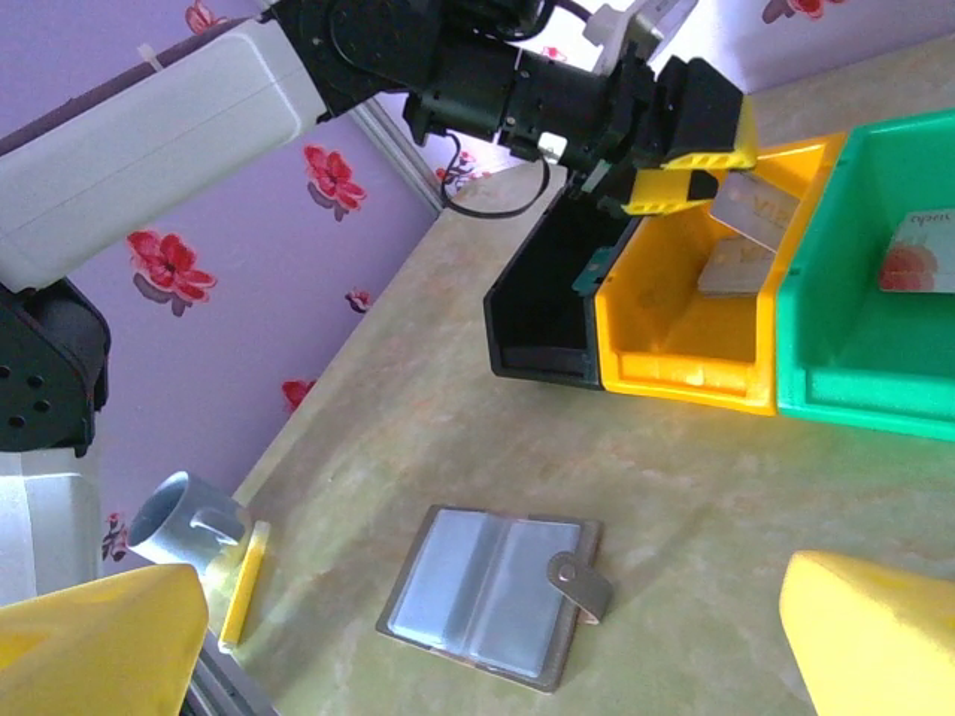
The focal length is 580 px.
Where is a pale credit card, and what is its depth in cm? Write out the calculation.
Position in the image: (754, 208)
Edge pixels: (740, 234), (768, 183)
Apparent size = √((768 − 740)² + (234 − 183)²) = 58 px
Physical size ≈ 3.9 cm
Depth = focal length × physical size / apparent size = 580 × 3.9 / 58 = 39.0 cm
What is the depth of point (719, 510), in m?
0.333
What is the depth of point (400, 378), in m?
0.656
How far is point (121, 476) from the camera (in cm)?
70.9
